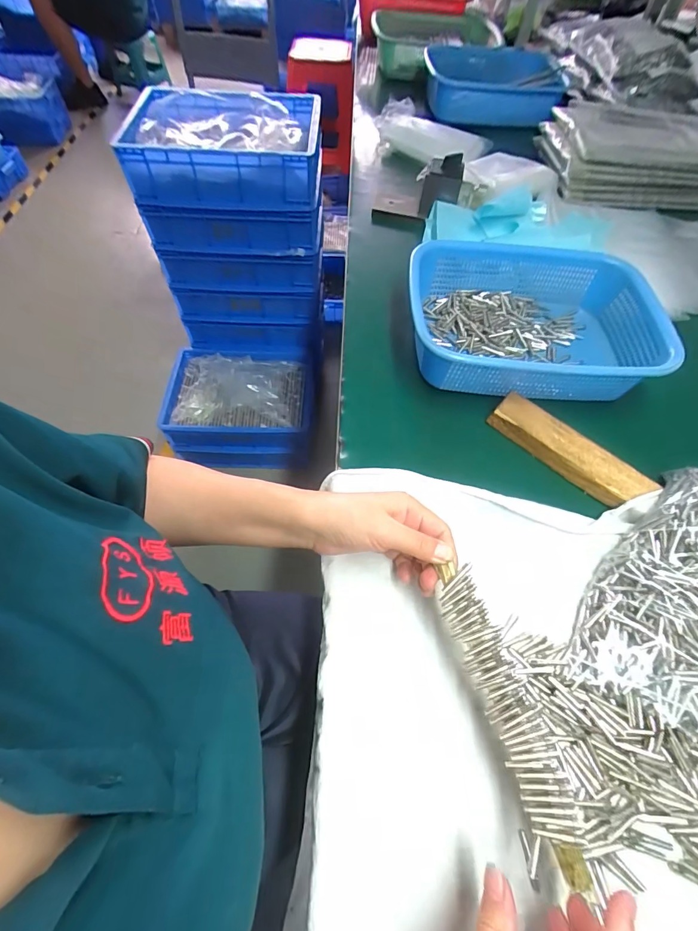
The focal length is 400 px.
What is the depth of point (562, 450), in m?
0.410
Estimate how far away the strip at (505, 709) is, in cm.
26.7
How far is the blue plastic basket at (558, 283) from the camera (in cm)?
48.0
